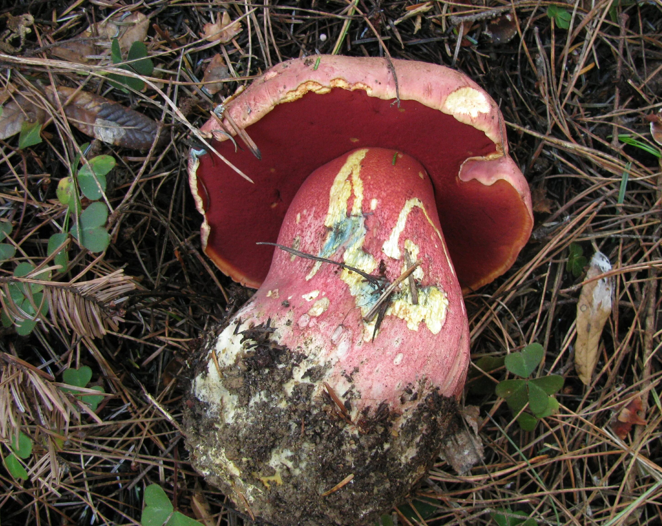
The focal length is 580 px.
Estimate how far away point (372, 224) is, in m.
0.22
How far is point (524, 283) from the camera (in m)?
0.29
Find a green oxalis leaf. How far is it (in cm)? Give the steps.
Position in the image: (529, 387)
Endpoints: (523, 348), (535, 427)
Apparent size = √((535 - 523)² + (427 - 348)²) = 80 px
True size ≈ 3.6 cm
Depth = focal length · true size / apparent size = 580 · 3.6 / 80 = 26.1 cm
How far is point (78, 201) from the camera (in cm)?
25.6
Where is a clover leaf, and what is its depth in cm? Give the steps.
Position in the image: (132, 67)
Endpoints: (130, 87), (132, 43)
Apparent size = √((132 - 130)² + (87 - 43)²) = 44 px
True size ≈ 2.0 cm
Depth = focal length · true size / apparent size = 580 · 2.0 / 44 = 26.4 cm
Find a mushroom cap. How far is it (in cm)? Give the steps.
Position in the image: (350, 122)
Endpoints: (191, 156), (514, 164)
Apparent size = √((514 - 191)² + (164 - 156)²) = 323 px
True size ≈ 13.3 cm
Depth = focal length · true size / apparent size = 580 · 13.3 / 323 = 23.9 cm
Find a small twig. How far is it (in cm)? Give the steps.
Position in the image: (324, 259)
Endpoints: (258, 242), (380, 282)
Apparent size = √((380 - 258)² + (282 - 242)²) = 128 px
True size ≈ 4.7 cm
Depth = focal length · true size / apparent size = 580 · 4.7 / 128 = 21.3 cm
